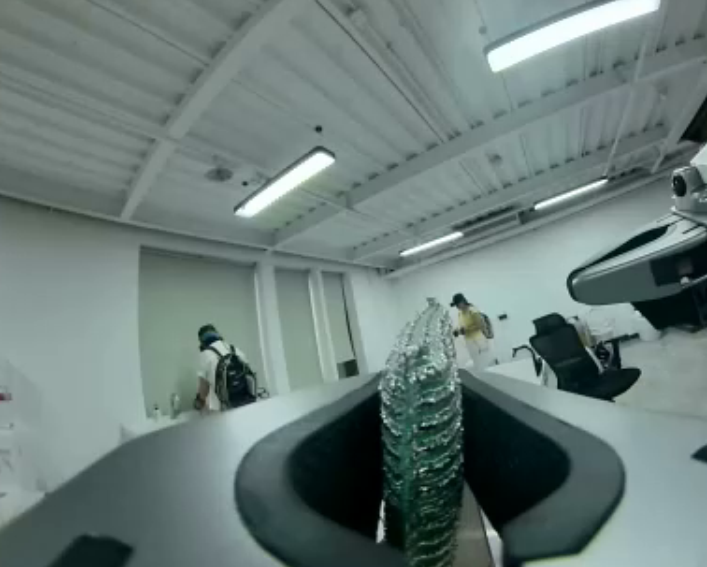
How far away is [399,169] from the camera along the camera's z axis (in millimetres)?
2669

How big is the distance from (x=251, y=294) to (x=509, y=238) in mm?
4254

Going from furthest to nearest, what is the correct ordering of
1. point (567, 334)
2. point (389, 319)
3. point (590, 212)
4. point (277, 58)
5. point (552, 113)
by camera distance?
point (389, 319) > point (590, 212) > point (567, 334) > point (552, 113) > point (277, 58)

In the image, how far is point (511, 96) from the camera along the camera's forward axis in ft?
5.758

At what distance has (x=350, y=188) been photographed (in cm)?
307.6

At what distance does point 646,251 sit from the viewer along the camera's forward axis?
4.48 inches

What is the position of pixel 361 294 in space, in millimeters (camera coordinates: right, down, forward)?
(148, 209, 5249)

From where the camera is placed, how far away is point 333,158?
6.382 ft

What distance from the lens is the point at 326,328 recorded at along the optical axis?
4595 millimetres

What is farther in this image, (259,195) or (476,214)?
(476,214)

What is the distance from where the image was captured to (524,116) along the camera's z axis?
186.2 cm

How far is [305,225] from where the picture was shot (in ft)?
11.717

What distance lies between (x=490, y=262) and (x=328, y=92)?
407.3 cm

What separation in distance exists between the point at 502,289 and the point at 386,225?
7.693 ft

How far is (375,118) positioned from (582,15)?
160.8cm

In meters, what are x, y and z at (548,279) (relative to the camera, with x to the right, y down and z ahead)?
(3.226, 0.037, 4.020)

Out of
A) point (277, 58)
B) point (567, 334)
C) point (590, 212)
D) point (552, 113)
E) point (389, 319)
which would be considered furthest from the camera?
point (389, 319)

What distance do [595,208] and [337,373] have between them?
5.055 metres

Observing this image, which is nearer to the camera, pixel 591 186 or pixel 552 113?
pixel 552 113

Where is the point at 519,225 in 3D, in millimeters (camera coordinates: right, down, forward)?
(2728, -913, 4084)

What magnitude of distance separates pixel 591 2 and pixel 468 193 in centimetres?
293.9

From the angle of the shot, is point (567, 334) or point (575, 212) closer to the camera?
point (567, 334)

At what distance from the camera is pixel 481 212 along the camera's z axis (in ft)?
12.240
